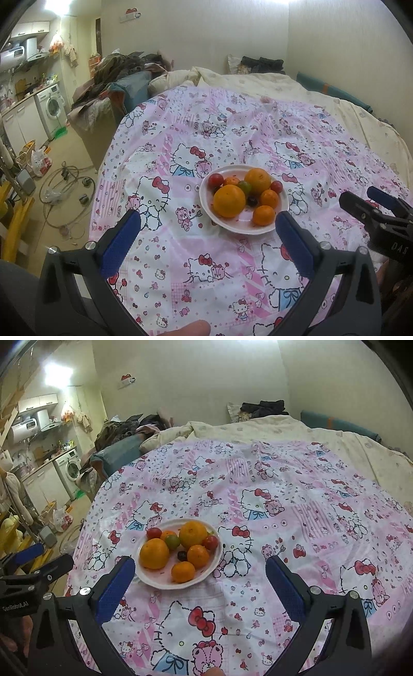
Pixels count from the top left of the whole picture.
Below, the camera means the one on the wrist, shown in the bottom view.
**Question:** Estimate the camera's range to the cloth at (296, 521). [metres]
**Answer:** 0.31 m

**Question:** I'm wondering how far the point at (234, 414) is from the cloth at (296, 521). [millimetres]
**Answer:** 1454 mm

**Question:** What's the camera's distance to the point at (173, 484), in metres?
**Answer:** 0.55 m

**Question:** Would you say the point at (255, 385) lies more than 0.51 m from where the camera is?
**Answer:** yes

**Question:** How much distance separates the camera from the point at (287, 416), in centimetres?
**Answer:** 101 cm

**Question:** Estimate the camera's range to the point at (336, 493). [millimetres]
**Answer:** 355 mm

